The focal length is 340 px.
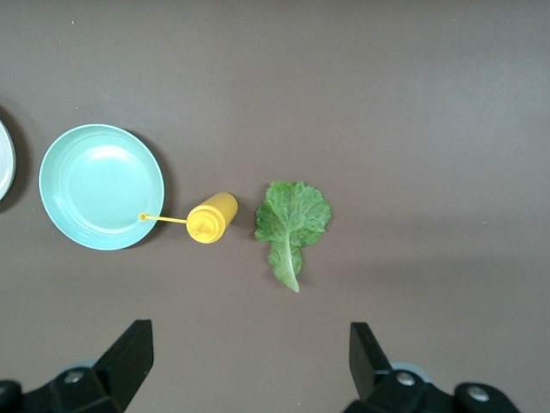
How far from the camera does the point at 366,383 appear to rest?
12.0 centimetres

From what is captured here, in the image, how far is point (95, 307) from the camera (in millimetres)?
585

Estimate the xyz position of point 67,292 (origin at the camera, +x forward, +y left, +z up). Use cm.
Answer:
(58.2, 36.2, -15.0)

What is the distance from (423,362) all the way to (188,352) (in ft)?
1.361

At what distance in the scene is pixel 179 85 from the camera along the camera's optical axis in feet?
1.705

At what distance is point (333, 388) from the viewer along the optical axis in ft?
1.955

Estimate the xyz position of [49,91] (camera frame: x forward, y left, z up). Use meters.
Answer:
(0.528, 0.355, 0.181)

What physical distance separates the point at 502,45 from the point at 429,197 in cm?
24.8

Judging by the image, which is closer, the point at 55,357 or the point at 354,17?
the point at 354,17

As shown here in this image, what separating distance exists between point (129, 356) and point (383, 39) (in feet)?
1.740

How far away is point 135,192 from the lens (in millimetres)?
543

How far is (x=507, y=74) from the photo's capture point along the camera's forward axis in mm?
502

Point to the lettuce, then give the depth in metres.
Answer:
(293, 217), 0.528 metres

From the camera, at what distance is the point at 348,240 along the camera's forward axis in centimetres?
55.1

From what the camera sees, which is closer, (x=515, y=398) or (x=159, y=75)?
(x=159, y=75)

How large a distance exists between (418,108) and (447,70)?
6.9 cm

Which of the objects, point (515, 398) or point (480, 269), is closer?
point (480, 269)

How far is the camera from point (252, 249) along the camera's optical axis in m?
0.559
